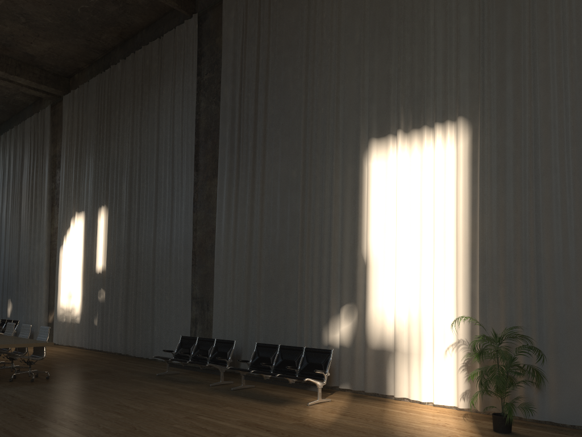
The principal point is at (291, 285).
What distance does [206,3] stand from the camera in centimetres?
1235

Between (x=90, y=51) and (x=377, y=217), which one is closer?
(x=377, y=217)

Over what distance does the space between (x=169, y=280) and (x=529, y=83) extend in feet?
29.3

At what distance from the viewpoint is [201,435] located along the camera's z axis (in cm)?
580

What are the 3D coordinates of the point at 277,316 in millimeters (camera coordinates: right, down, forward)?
(-279, 611, 10000)

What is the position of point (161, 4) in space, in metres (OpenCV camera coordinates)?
(-3.39, -7.39, 13.11)

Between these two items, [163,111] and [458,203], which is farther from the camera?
[163,111]

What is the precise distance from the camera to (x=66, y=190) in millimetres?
17082

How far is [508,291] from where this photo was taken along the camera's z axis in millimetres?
6981

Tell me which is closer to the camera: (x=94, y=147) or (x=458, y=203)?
(x=458, y=203)

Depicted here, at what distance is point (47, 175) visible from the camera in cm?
1813

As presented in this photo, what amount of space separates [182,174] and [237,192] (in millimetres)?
2245

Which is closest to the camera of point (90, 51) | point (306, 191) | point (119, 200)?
point (306, 191)

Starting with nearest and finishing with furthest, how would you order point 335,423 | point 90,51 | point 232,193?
point 335,423, point 232,193, point 90,51

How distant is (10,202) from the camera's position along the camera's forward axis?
20.5 m

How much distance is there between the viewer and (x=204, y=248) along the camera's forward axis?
1198cm

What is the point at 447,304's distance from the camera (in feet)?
24.9

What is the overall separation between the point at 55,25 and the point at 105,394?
11578mm

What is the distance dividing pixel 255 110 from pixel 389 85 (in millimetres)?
3328

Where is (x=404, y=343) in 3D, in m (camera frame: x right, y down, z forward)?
(1.84, 0.93, 8.10)

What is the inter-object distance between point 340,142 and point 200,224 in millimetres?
4427

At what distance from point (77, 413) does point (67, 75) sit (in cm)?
1474

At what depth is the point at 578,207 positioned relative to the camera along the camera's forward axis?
21.2 feet
